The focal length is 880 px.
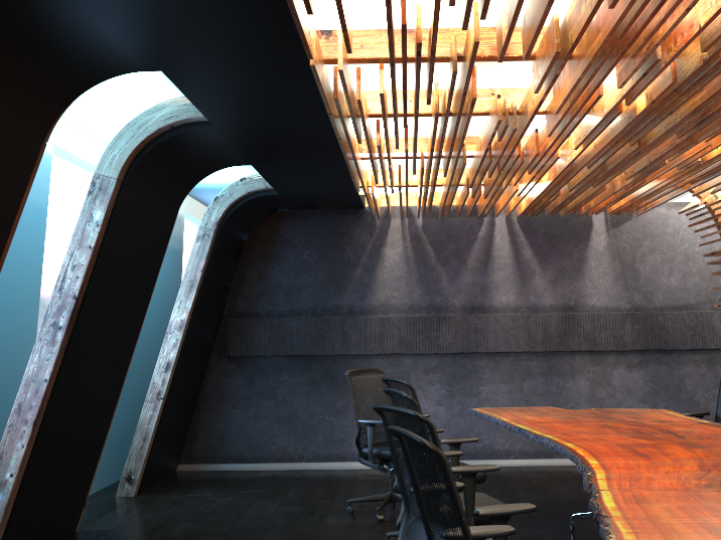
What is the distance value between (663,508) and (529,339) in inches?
279

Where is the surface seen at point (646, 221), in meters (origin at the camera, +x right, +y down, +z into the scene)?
(3.60, -0.59, 11.08)

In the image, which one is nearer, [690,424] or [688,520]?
[688,520]

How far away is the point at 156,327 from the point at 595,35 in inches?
343

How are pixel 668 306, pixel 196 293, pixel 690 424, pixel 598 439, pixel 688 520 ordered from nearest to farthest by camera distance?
pixel 688 520, pixel 598 439, pixel 690 424, pixel 196 293, pixel 668 306

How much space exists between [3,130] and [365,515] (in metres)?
5.09

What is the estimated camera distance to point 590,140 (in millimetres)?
6438

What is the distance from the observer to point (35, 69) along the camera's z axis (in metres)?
4.46

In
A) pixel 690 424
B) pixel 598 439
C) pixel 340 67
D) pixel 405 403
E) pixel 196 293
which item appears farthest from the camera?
pixel 196 293

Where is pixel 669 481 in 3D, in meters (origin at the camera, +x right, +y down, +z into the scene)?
(1.55, 1.04, 4.66)

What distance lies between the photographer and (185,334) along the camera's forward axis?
31.9ft

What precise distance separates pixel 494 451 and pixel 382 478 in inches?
59.7

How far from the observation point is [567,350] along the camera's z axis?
36.1 feet

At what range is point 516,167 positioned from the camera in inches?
303

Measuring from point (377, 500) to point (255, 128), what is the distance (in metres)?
3.71

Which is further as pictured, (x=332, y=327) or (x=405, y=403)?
(x=332, y=327)

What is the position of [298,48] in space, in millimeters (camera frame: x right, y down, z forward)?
(-336, -1168, 4608)

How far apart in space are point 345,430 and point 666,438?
5328 mm

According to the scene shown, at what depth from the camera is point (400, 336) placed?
36.5 ft

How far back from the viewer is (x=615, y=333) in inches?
433

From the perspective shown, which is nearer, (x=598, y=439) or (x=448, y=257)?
(x=598, y=439)

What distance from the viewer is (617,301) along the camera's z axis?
1104cm

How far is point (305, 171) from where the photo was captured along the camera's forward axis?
8355 millimetres
